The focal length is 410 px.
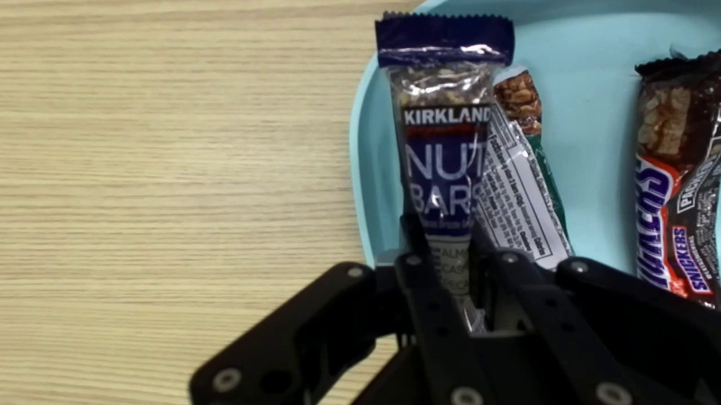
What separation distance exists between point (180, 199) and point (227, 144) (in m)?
0.043

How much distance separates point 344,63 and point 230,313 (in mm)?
156

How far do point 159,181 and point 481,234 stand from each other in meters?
0.174

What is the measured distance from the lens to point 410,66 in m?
0.130

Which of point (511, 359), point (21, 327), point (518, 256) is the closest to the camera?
point (511, 359)

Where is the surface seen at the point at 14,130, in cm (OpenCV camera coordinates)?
(-19.2, -4.0, 22.8)

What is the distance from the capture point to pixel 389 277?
12.7 cm

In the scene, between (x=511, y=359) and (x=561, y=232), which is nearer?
(x=511, y=359)

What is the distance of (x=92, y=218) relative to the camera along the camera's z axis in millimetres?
237

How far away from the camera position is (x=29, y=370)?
0.903ft

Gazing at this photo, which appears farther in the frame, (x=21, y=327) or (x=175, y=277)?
(x=21, y=327)

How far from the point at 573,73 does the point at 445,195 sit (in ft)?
0.333

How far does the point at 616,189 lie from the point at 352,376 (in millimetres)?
178

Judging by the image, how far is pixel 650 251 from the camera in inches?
7.47

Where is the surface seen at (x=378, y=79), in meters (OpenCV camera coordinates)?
(0.007, -0.059, 0.197)

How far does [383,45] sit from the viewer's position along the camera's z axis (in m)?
0.130

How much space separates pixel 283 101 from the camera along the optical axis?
0.674 feet

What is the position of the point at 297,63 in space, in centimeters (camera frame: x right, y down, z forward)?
(-3.2, -6.8, 19.9)

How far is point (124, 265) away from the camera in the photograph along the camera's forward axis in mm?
243

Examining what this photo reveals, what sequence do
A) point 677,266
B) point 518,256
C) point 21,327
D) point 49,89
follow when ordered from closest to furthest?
point 518,256, point 677,266, point 49,89, point 21,327

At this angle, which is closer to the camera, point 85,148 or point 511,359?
point 511,359

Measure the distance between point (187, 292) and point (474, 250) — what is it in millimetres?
178

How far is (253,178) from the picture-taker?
0.219 meters
